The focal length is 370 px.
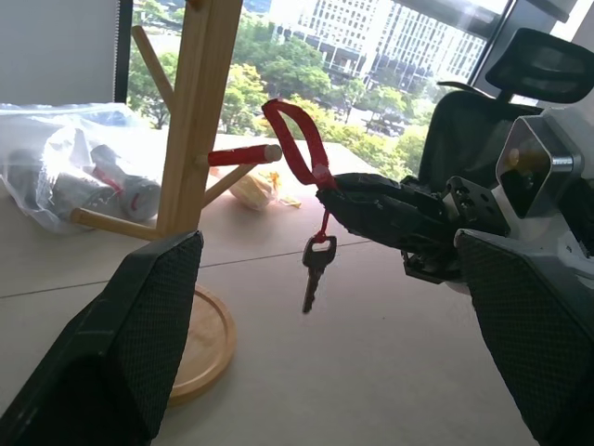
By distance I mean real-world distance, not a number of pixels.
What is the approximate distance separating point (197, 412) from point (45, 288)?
0.591ft

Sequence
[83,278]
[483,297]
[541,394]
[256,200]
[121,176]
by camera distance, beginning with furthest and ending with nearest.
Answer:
[256,200] → [121,176] → [83,278] → [483,297] → [541,394]

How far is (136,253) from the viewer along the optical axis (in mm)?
78

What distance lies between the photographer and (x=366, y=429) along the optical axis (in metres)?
0.285

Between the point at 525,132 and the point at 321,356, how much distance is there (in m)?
0.249

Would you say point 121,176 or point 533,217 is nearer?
point 533,217

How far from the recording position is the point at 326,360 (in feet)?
1.101

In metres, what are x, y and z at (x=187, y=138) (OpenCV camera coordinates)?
(-0.066, -0.052, 0.222)

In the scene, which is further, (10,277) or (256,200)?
(256,200)

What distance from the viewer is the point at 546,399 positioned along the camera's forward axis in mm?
66

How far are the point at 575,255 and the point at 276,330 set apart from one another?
0.253 m

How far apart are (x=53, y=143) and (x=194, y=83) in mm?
281

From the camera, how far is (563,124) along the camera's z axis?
168mm

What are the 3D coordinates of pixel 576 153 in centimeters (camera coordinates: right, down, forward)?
(12.1, -3.1, 15.6)

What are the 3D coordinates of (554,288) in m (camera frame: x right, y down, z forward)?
(0.047, 0.012, 0.067)

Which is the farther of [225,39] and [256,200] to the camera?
[256,200]

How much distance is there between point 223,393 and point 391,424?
0.456ft

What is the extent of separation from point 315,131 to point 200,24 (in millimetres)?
86

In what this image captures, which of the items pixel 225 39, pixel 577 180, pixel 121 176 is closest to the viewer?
pixel 577 180

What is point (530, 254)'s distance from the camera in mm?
77

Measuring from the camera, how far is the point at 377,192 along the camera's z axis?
0.677 feet

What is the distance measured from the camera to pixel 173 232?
254 mm

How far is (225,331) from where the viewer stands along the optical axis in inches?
12.61
